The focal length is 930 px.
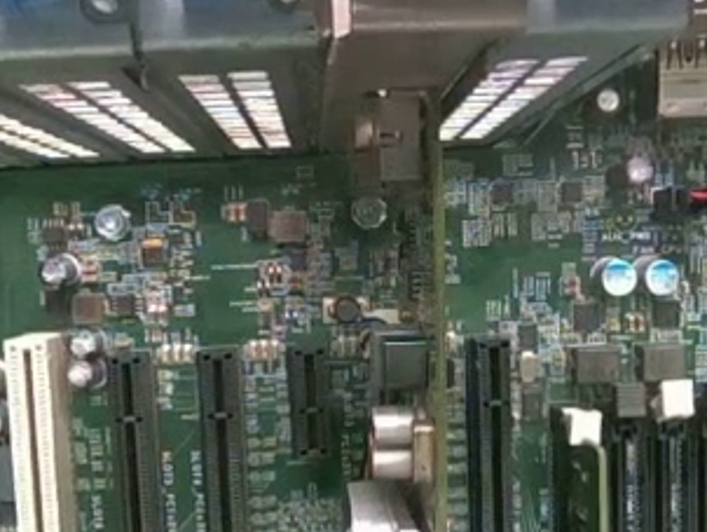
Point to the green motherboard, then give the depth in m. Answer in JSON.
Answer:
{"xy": [179, 256], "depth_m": 0.212}

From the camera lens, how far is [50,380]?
0.657 feet

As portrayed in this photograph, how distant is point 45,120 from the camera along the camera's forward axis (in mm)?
148

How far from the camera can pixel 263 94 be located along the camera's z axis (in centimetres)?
13.9

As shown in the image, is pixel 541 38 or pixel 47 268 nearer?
pixel 541 38

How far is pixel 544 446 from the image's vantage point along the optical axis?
214mm

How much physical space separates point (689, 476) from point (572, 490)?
29mm

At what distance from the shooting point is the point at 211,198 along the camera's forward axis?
0.696 feet

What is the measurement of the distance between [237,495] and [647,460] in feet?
0.315

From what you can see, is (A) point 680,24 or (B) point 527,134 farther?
(B) point 527,134

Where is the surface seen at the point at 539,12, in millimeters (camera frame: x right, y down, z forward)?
(21, -28, 105)

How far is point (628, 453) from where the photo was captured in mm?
213

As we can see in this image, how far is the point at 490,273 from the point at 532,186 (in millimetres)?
22

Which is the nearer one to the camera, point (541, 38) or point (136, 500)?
point (541, 38)

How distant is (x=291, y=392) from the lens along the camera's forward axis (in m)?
0.210

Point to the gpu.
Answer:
[389,526]

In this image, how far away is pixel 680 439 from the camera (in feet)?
0.699

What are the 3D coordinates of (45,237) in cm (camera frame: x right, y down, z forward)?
(-7.1, -0.6, 21.1)
